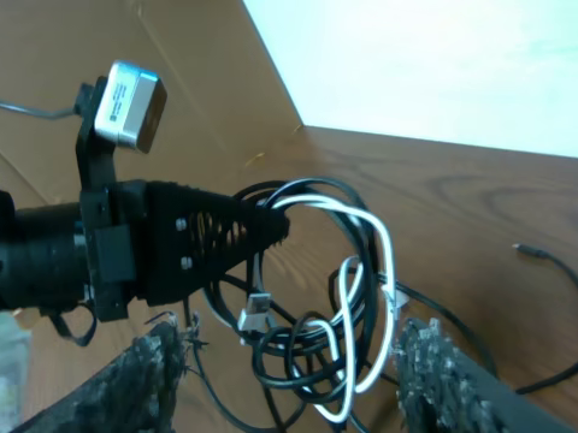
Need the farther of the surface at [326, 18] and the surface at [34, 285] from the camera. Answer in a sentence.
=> The surface at [326, 18], it's more distant.
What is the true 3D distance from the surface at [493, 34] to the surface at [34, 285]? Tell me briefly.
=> Roughly 540 mm in a straight line.
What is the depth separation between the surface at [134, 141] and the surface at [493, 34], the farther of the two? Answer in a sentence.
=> My estimate is 278 mm.
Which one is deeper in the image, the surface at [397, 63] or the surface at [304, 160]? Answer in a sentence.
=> The surface at [304, 160] sits farther back.
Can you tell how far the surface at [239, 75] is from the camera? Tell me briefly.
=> Looks like 923 mm.
